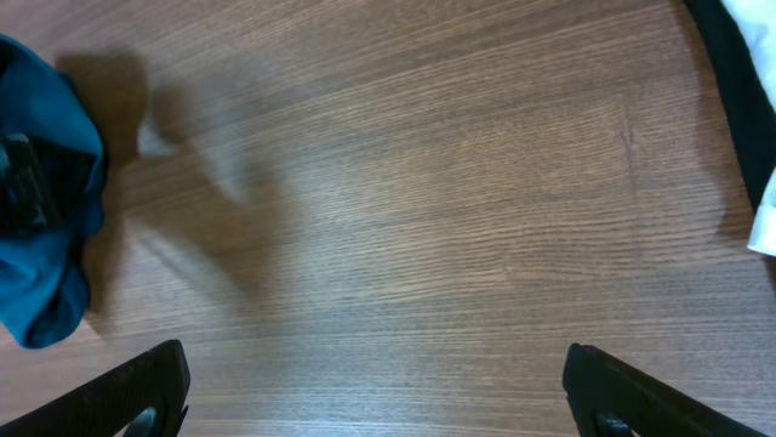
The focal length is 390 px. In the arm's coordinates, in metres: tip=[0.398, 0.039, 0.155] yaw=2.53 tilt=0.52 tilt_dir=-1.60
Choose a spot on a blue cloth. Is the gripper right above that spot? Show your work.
Blue cloth: pixel (44, 287)
Spot straight below the gripper: (463, 271)
Gap right in the image ≈ -0.327 m
Gap up in the image ≈ -0.023 m
Image right, in the arm's axes = (cos(yaw), sin(yaw)) = (cos(2.53), sin(2.53)) = (-0.819, 0.574)
Image up, in the arm's axes = (-sin(yaw), cos(yaw)) = (-0.574, -0.819)
Move = gap right × image right + gap up × image up = -0.327 × (-0.819, 0.574) + (-0.023) × (-0.574, -0.819) = (0.281, -0.169) m
Goal = tip + move = (0.398, 0.039) + (0.281, -0.169) = (0.679, -0.130) m
Length of the move = √(0.281² + (-0.169)²) = 0.328 m
Lined up (within 0.02 m)? 0.328 ≥ 0.02, so no
